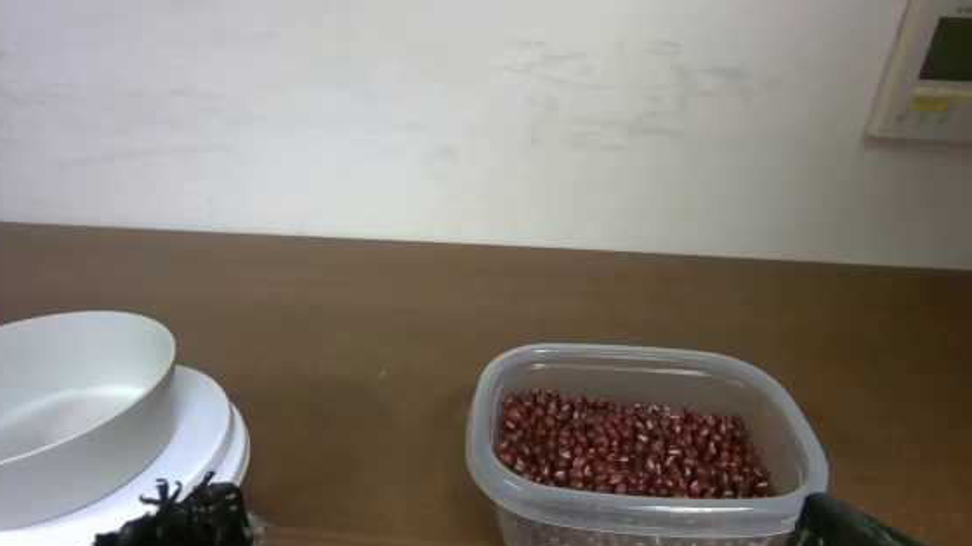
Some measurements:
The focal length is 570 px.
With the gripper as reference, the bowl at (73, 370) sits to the left.
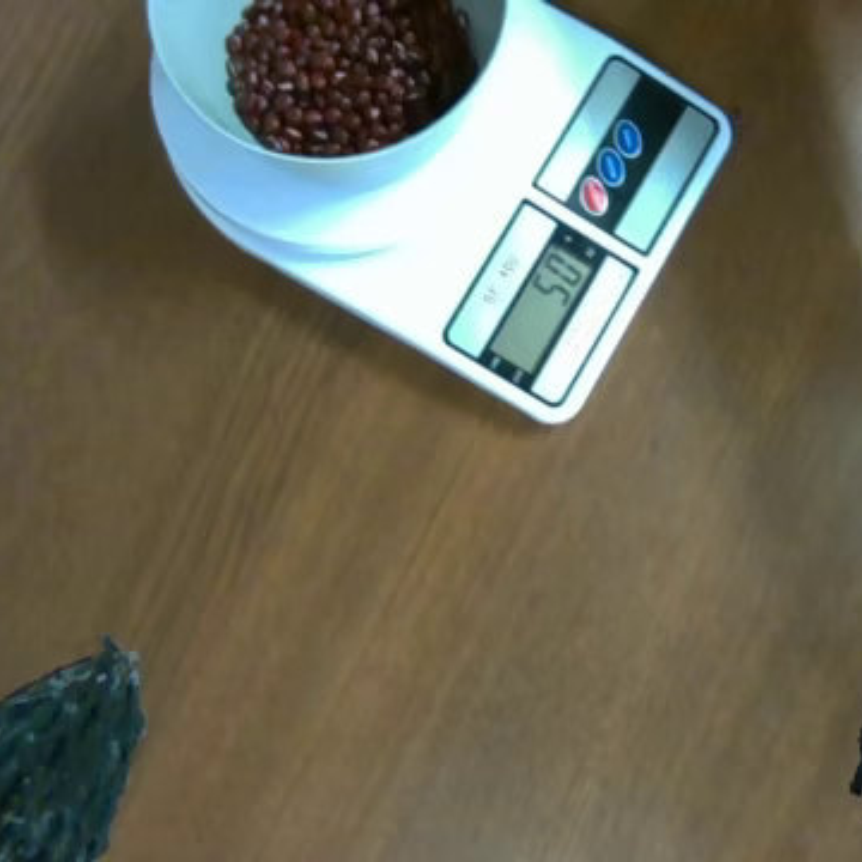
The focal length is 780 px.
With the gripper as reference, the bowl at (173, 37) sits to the left.
